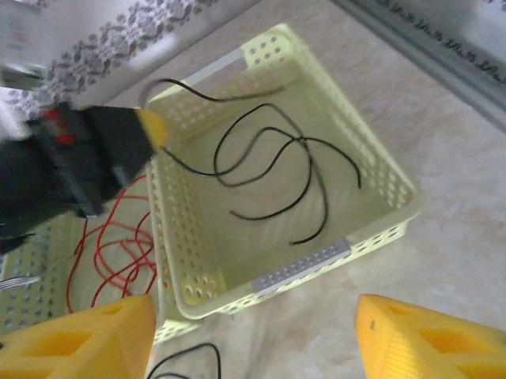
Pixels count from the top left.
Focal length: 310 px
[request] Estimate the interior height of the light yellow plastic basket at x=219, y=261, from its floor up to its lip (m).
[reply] 0.080
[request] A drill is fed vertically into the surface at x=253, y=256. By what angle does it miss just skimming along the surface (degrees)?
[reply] 89
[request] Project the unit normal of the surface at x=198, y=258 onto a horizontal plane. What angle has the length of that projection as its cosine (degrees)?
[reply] 3
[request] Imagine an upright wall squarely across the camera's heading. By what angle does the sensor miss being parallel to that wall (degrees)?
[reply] 54
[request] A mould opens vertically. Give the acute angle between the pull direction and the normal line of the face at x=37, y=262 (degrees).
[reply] 87
